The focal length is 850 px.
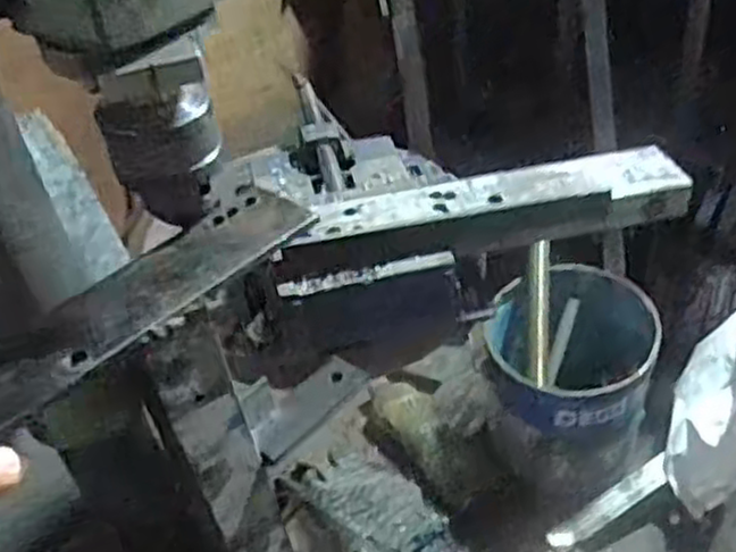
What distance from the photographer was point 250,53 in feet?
3.785

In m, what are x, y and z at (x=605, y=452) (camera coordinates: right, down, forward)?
(0.270, 0.201, 0.935)

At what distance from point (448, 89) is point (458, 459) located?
0.674m

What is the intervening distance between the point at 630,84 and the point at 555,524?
1.927ft

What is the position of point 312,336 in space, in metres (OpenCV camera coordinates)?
(-0.038, 0.043, 0.607)

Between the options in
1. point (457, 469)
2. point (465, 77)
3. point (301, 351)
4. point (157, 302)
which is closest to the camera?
point (157, 302)

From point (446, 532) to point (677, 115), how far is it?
0.621 metres

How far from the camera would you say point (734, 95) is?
1.040 m

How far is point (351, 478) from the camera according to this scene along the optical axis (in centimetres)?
100.2

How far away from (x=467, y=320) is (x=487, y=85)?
82.8 centimetres

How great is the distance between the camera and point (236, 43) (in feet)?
3.743

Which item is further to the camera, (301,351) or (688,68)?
(688,68)

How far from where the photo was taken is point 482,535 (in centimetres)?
98.8

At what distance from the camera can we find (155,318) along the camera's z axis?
394 mm

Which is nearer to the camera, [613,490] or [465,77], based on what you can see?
[613,490]

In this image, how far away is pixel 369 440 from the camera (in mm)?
1104

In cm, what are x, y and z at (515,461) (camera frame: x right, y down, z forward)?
(17.5, 22.1, 98.9)

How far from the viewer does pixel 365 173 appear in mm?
708

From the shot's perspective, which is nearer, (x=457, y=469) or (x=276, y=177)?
(x=276, y=177)

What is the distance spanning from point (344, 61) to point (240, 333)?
28.46 inches

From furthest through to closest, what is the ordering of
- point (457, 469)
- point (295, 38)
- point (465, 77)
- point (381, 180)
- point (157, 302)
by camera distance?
point (465, 77) > point (295, 38) > point (457, 469) > point (381, 180) > point (157, 302)

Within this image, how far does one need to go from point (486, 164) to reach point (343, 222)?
86.5cm

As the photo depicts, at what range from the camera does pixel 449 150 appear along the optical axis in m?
1.476
